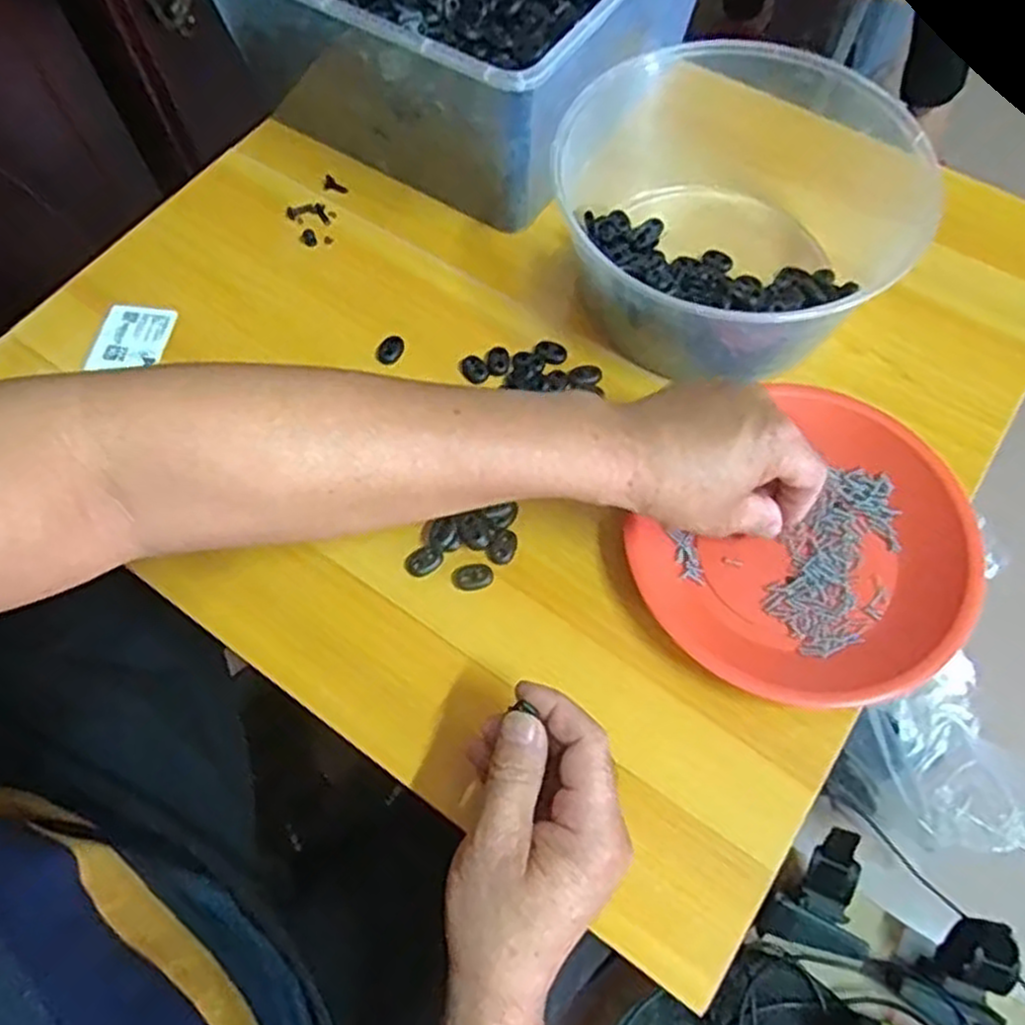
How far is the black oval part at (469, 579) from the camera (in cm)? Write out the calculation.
Endpoints: (451, 581), (493, 573)
Real size ≈ 2.5 cm
Size in pixels = √((493 − 451)² + (581 − 573)²) = 43 px
Focal length ≈ 770 px
Distance = focal length × real size / size in pixels = 770 × 2.5 / 43 = 44.8 cm
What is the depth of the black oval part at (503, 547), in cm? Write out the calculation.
Endpoints: (515, 534), (492, 562)
Real size ≈ 2.2 cm
Size in pixels = √((515 − 492)² + (562 − 534)²) = 36 px
Distance = focal length × real size / size in pixels = 770 × 2.2 / 36 = 47.1 cm
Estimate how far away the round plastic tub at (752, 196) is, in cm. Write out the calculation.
Endpoints: (555, 196), (944, 196)
Real size ≈ 25.6 cm
Size in pixels = 944 − 555 = 389 px
Distance = focal length × real size / size in pixels = 770 × 25.6 / 389 = 50.7 cm
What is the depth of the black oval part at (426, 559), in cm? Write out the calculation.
Endpoints: (409, 574), (440, 550)
Real size ≈ 2.3 cm
Size in pixels = √((440 − 409)² + (574 − 550)²) = 39 px
Distance = focal length × real size / size in pixels = 770 × 2.3 / 39 = 45.4 cm
